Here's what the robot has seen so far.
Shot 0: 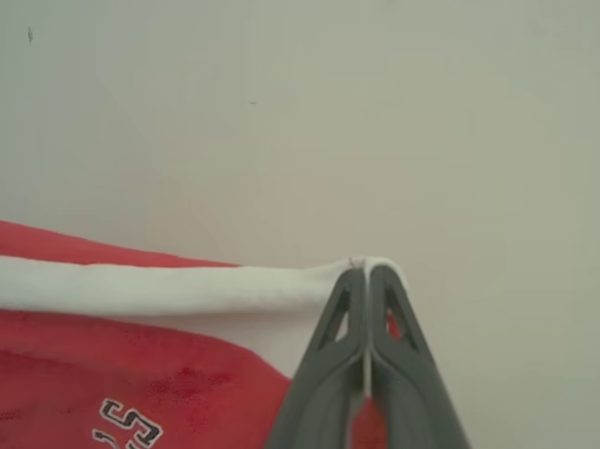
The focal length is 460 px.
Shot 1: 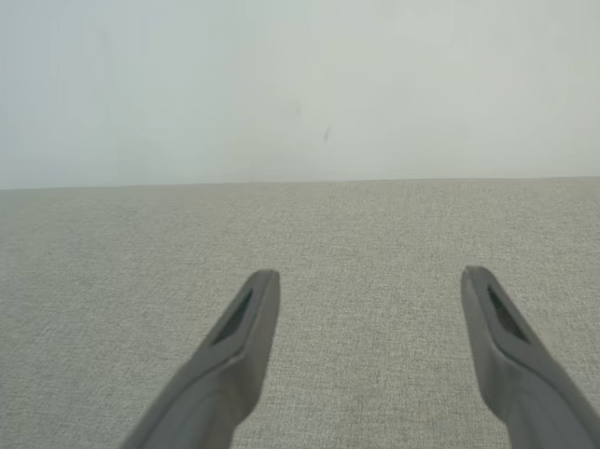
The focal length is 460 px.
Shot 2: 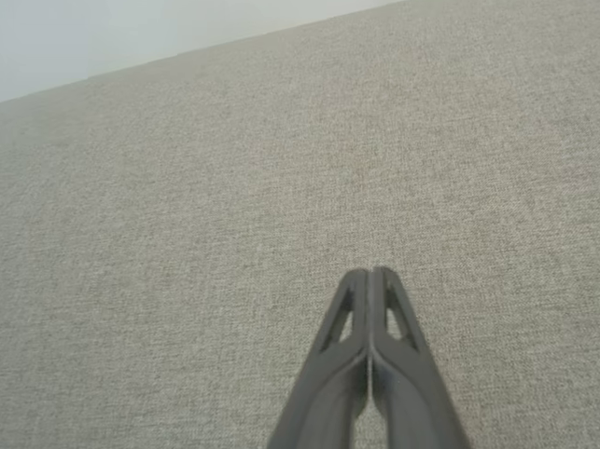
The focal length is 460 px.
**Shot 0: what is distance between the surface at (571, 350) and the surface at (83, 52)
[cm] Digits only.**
37.0

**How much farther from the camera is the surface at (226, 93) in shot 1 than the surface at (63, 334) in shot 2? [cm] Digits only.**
43.1

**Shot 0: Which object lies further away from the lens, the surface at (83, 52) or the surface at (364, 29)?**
surface at (83, 52)

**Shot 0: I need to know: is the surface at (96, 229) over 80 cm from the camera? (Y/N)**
N

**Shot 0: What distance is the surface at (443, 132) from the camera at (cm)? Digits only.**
26.0

